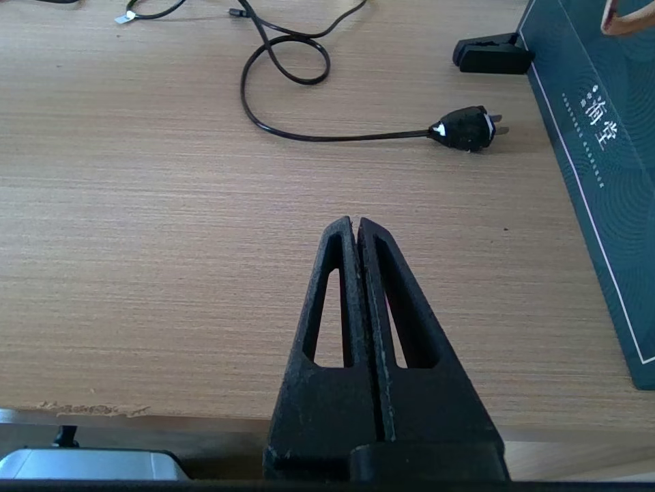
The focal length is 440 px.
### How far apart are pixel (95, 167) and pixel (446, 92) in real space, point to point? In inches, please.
The real-world distance between pixel (95, 167) and pixel (446, 92) is approximately 10.5 inches.

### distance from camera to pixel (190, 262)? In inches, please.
The depth of pixel (190, 262) is 10.4 inches.

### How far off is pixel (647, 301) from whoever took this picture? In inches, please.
The distance from the camera to pixel (647, 301) is 9.3 inches.

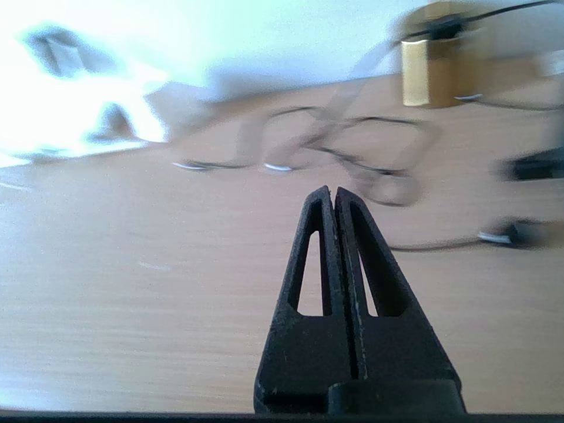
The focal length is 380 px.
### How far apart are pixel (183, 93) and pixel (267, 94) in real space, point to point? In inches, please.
The real-world distance between pixel (183, 93) and pixel (267, 94) is approximately 5.8 inches.

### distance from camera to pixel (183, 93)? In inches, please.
The depth of pixel (183, 93) is 26.2 inches.

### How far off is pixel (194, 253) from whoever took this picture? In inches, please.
The distance from the camera to pixel (194, 253) is 19.8 inches.

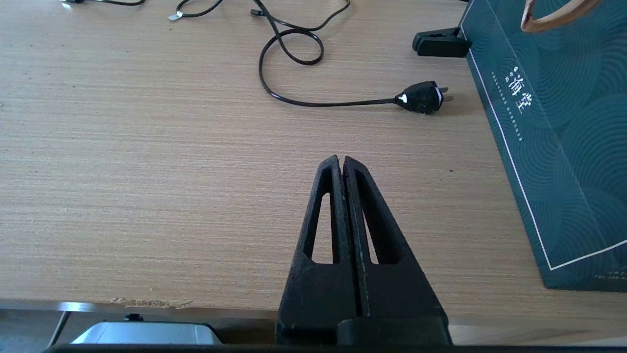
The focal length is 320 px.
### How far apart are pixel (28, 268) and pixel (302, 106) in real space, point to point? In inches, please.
The real-world distance between pixel (28, 268) and pixel (302, 106) is approximately 10.0 inches.

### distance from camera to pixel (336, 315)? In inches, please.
The depth of pixel (336, 315) is 2.6 inches.

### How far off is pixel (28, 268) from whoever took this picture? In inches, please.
The distance from the camera to pixel (28, 268) is 9.0 inches.

